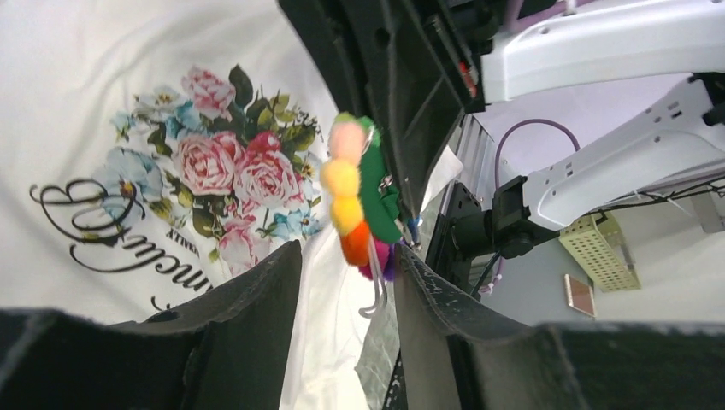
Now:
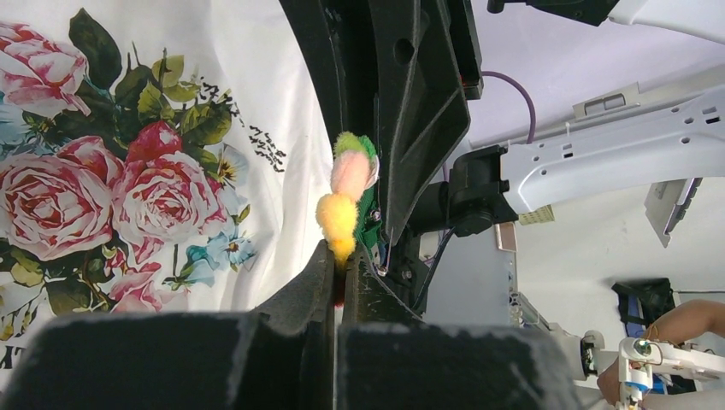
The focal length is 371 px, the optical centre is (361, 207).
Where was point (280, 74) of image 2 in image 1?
hidden
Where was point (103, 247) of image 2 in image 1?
[225, 196]
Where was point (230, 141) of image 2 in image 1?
[312, 150]
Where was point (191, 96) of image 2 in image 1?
[290, 119]
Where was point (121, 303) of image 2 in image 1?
[229, 234]
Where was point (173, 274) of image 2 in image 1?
[263, 227]
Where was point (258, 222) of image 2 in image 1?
[325, 209]
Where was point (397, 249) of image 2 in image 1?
[445, 265]
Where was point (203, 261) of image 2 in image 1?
[283, 224]
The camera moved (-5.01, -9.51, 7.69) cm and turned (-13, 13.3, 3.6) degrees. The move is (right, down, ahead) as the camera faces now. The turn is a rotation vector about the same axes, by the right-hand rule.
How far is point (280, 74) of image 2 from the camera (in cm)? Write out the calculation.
In image 1: hidden, so can't triangulate
Depth by eye: about 35.9 cm
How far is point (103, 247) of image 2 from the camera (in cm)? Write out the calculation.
In image 1: (225, 196)
Lens distortion: small
With the camera's turn undone = (225, 196) rotated by (13, -13.3, -3.6) degrees = (106, 115)
Shift in y = 115 - 247 = -132 px
Pixels from centre = 115 - 207 = -92 px
Depth = (focal length * move down - pixels from centre * move ahead) / shift = (371 * (-9.51) - (-92) * 7.69) / (-132) = (-3528.21 - (-707.48)) / (-132) = -2820.73 / (-132) = 21.4 cm
